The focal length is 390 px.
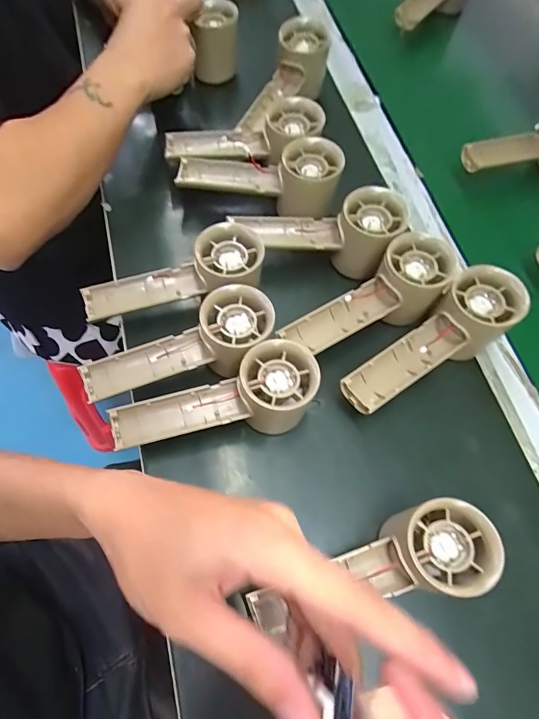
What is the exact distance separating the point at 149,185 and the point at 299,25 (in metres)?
0.24

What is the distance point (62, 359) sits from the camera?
2.094ft

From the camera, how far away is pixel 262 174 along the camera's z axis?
1.389 ft

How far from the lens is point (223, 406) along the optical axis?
29.2 cm

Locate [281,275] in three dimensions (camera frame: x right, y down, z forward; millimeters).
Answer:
(8, -85, 450)

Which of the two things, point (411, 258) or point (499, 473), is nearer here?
point (499, 473)

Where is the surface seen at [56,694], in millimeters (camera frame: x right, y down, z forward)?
(-190, 299, 276)

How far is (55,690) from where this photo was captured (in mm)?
277

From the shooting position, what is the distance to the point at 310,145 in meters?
0.41

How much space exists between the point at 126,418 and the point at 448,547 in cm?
23.9

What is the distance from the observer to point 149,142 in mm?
488

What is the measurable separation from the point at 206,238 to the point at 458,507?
0.28 meters

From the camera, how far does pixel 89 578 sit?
360 millimetres

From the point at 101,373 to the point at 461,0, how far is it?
2.385ft

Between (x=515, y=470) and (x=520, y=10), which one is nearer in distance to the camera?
(x=515, y=470)

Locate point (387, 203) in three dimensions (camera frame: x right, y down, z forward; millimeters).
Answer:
(100, -131, 390)

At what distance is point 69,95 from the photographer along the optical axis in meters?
0.36

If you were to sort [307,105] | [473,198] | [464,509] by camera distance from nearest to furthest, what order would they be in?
[464,509] < [307,105] < [473,198]

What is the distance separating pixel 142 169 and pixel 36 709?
547 mm

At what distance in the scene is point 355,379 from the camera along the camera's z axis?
32.0 cm

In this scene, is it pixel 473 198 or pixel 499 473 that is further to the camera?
pixel 473 198

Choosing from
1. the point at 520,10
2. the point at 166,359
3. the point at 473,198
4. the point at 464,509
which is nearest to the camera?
the point at 464,509

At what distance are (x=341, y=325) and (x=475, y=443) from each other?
0.15 metres
